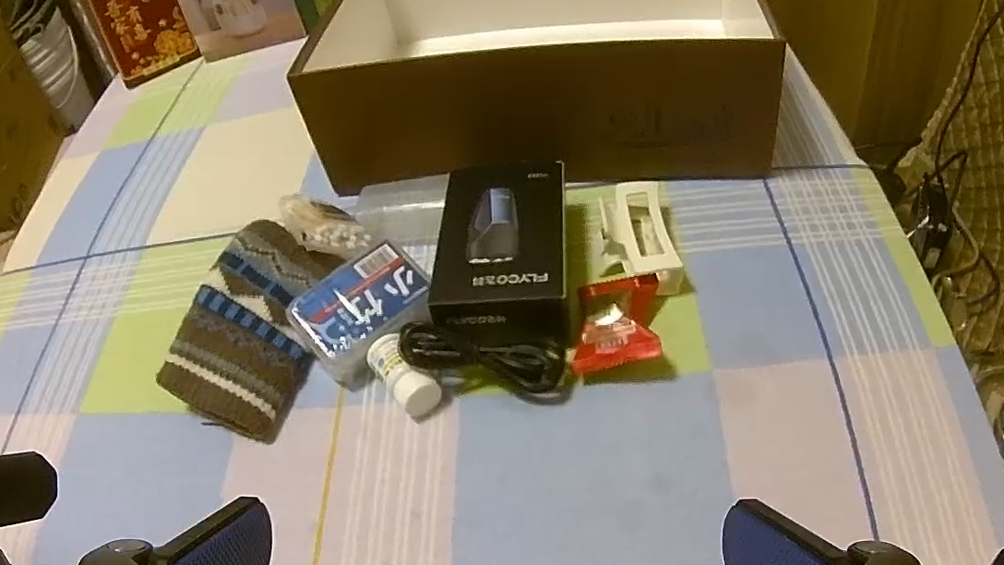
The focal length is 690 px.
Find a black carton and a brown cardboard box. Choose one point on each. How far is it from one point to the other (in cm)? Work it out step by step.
Black carton: pixel (501, 239), depth ≈ 41.8 cm
Brown cardboard box: pixel (625, 47), depth ≈ 40.6 cm
Difference in the image plane ≈ 14.7 cm
Depth difference = 41.8 - 40.6 = 1.2 cm
Total distance = √(difference in the image plane² + depth difference²) = √(14.7² + 1.2²) = 14.7 cm
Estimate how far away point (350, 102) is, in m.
0.460
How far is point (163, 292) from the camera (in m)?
0.511
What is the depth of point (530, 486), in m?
0.363
